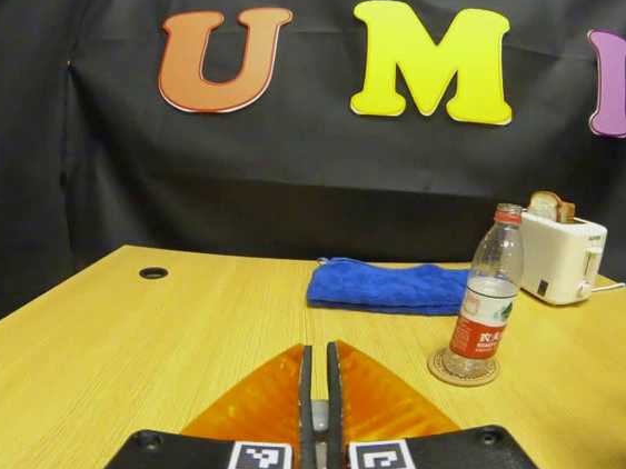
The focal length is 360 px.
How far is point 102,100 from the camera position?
657 millimetres

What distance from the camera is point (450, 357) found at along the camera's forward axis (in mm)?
358

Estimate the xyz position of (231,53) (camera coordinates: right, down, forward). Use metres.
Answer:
(-0.180, -0.439, 0.663)

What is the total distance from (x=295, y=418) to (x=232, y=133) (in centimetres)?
67.9

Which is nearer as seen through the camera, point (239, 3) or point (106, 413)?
point (106, 413)

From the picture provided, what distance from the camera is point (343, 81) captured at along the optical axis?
25.74 inches

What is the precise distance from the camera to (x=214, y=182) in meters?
0.71

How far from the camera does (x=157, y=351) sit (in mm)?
375

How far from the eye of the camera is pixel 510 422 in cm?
26.5

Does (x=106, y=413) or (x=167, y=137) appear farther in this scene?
(x=167, y=137)

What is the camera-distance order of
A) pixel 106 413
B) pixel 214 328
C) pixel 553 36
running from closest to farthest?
pixel 106 413 < pixel 214 328 < pixel 553 36

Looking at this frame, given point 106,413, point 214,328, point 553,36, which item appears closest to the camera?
point 106,413

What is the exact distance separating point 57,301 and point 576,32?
3.988 ft

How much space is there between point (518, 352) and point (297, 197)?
20.12 inches

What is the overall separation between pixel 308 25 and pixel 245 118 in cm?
27.5

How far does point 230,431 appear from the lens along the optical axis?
3.48 inches

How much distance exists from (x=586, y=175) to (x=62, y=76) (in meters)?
1.27

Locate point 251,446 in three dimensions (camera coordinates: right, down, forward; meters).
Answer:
(-0.016, 0.062, 0.075)

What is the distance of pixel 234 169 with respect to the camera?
2.286 feet

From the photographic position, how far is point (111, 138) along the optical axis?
2.255ft

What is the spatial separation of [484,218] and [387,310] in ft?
1.13

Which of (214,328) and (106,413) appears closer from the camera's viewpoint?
(106,413)

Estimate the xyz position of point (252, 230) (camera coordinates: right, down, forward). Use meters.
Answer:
(-0.126, -0.008, 0.736)
